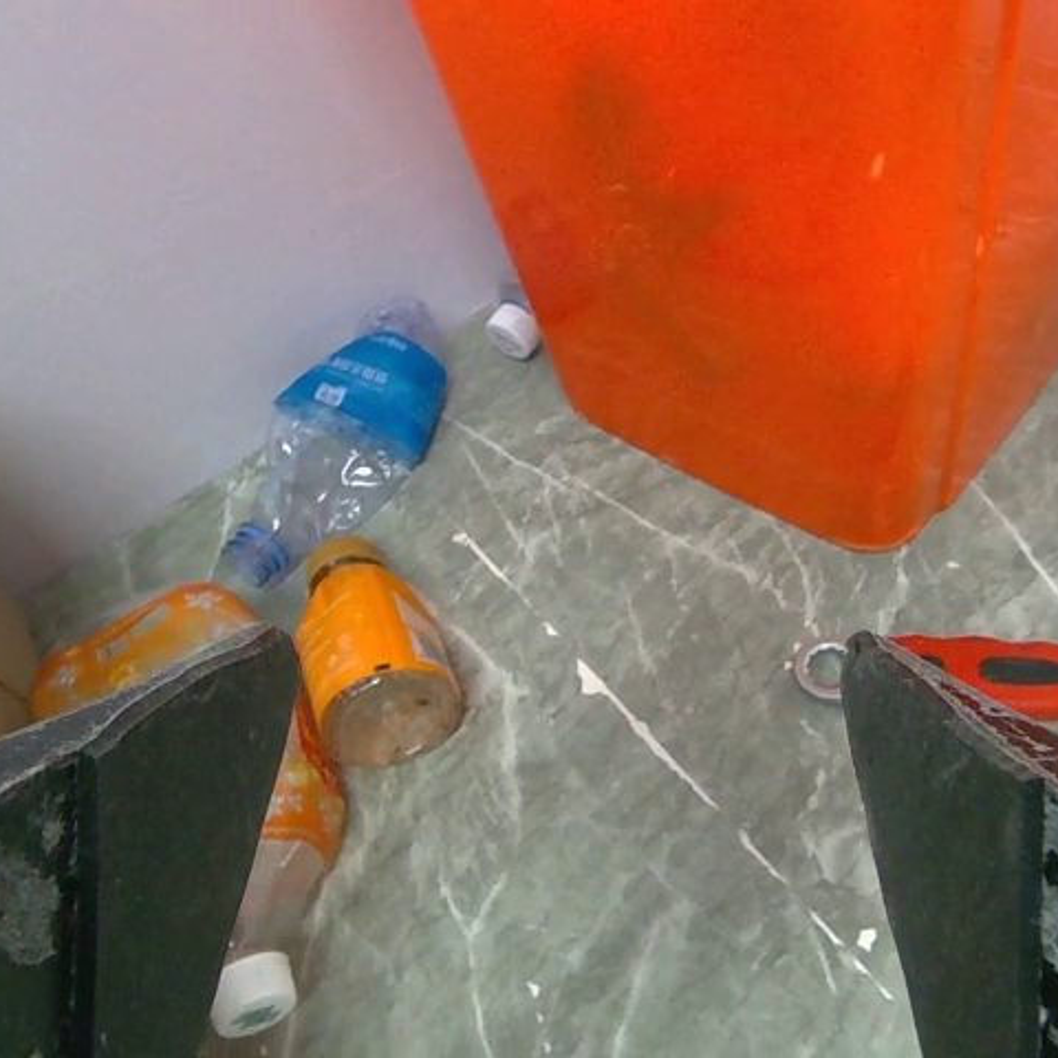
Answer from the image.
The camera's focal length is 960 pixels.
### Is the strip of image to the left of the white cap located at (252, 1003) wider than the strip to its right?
no

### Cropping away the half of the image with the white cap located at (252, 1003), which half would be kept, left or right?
right

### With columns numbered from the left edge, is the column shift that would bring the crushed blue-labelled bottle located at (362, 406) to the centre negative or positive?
positive

